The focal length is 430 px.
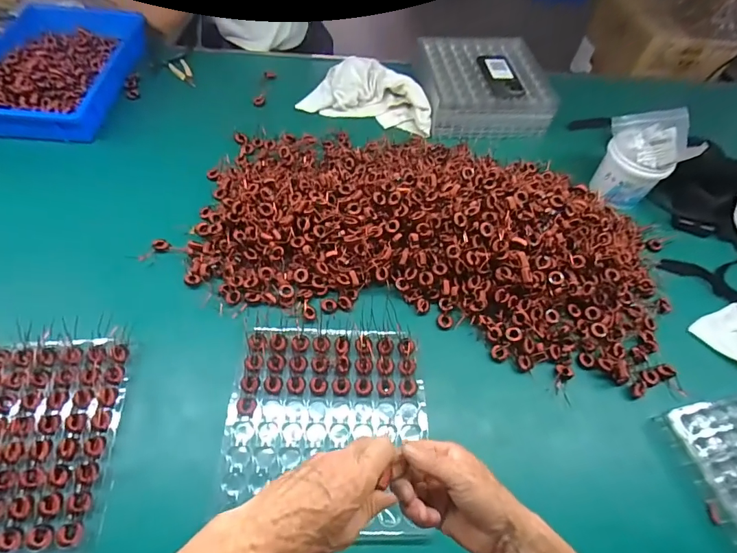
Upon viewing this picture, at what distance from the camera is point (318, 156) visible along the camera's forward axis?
90.8 cm

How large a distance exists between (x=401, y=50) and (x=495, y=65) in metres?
1.522

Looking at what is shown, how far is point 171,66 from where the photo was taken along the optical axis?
1.089m

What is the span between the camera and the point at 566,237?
2.409 ft

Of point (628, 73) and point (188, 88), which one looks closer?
point (188, 88)

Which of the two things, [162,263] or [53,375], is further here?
[162,263]

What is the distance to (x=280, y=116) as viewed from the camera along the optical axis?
100.1cm

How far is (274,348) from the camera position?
0.665 metres

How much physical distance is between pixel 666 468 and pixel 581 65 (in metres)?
1.423

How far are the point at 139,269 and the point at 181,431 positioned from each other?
0.306m

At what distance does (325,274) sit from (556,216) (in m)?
0.414

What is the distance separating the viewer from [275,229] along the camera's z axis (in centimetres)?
74.7

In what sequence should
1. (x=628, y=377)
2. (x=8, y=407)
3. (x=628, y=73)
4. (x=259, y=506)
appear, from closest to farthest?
(x=259, y=506), (x=8, y=407), (x=628, y=377), (x=628, y=73)

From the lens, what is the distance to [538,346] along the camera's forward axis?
2.288 feet

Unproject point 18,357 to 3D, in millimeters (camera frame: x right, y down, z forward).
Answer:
(-515, 119, 625)

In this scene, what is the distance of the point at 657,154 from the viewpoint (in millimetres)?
790

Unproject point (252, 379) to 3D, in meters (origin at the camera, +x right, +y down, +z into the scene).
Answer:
(-0.173, 0.154, 0.638)

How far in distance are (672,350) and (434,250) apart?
488 mm

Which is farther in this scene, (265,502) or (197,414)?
(197,414)

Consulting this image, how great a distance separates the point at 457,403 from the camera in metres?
0.662

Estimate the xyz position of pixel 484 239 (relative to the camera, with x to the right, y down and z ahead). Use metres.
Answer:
(0.194, -0.062, 0.715)

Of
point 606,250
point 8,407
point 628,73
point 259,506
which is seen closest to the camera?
point 259,506

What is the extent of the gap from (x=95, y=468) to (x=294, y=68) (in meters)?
0.985
